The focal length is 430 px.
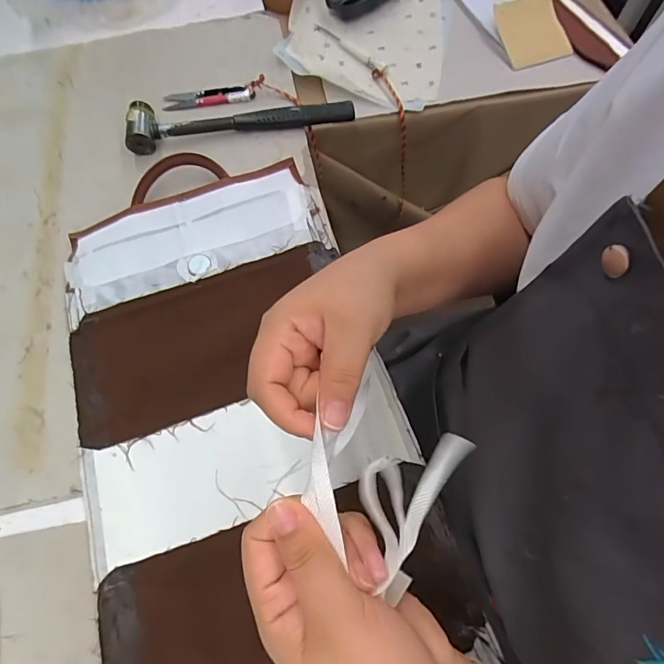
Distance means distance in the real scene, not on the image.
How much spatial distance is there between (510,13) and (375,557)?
25.06 inches

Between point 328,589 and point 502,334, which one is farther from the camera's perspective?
point 502,334

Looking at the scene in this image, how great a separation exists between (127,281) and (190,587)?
0.858ft

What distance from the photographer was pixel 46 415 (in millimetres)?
363

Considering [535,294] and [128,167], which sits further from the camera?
[128,167]

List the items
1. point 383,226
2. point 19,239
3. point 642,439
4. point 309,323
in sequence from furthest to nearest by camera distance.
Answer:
point 383,226 > point 19,239 > point 309,323 > point 642,439

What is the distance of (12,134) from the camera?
1.626 feet

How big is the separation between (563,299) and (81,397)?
364 mm

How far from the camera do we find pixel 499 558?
0.26 meters

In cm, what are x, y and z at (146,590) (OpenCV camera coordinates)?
(-13.1, 18.2, 30.6)

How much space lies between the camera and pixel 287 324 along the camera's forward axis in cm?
22.5

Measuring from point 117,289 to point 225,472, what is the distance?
196 millimetres

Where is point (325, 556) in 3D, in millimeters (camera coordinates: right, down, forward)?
(-3, 95, 183)

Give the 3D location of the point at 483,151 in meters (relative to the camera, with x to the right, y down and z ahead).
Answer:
(0.208, -0.247, 0.593)

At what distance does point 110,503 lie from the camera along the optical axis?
0.33 metres

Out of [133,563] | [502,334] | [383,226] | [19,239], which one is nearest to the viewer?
[502,334]

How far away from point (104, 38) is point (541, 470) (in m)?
0.67

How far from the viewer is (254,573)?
0.636 ft

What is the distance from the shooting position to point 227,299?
0.38 meters

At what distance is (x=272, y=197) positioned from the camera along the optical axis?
42.3 cm

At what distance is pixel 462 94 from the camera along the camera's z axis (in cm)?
51.9

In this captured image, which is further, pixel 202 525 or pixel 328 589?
pixel 202 525

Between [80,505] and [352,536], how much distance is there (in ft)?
0.80
